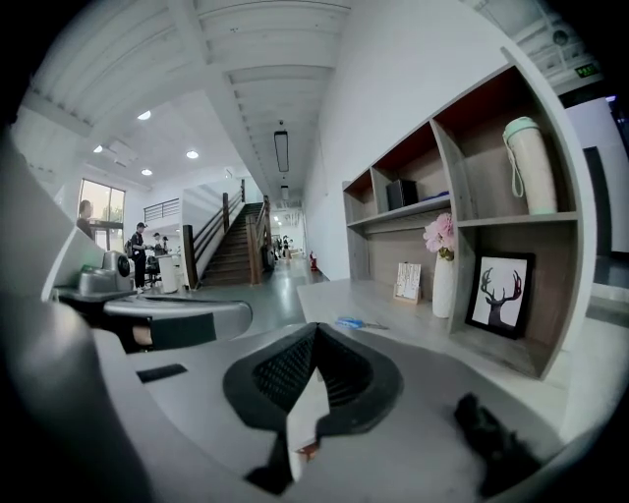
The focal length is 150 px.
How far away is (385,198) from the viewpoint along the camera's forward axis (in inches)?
21.70

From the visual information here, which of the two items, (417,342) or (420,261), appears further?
(420,261)

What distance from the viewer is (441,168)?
35.9 cm

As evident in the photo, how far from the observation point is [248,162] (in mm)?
2540

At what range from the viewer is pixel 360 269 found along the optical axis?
874mm

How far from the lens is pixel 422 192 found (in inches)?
18.31

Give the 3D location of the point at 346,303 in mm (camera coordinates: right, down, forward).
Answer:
(110, 206, 574)

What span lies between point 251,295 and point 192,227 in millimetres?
1979

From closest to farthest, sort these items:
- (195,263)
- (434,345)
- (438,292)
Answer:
1. (434,345)
2. (438,292)
3. (195,263)

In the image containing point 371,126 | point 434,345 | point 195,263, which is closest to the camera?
point 434,345

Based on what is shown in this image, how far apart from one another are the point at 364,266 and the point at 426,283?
1.353ft

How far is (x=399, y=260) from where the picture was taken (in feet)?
2.060

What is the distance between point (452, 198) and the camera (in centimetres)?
25.4

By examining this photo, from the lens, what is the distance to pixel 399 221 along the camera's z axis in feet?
1.919

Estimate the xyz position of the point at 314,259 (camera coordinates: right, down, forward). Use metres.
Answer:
(-0.094, 0.181, 3.384)

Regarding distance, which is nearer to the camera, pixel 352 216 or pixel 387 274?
pixel 387 274

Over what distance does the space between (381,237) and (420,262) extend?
0.861ft

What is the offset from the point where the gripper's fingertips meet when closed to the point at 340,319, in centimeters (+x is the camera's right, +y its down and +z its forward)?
(7.4, 15.9, 33.1)

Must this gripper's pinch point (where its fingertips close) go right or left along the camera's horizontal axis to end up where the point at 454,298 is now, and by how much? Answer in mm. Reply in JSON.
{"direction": "right", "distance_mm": 327}

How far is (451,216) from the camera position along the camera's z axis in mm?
301

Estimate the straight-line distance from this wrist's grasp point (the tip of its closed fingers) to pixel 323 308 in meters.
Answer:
0.464

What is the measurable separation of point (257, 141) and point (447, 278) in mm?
3110

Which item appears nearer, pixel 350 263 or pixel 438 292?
pixel 438 292

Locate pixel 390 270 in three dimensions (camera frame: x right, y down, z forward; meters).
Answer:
(0.357, 0.093, 0.696)

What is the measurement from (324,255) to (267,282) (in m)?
1.233

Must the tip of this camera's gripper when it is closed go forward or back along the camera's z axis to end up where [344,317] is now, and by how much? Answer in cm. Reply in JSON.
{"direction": "forward", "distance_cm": 34.8}

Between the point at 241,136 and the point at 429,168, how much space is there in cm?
262.6
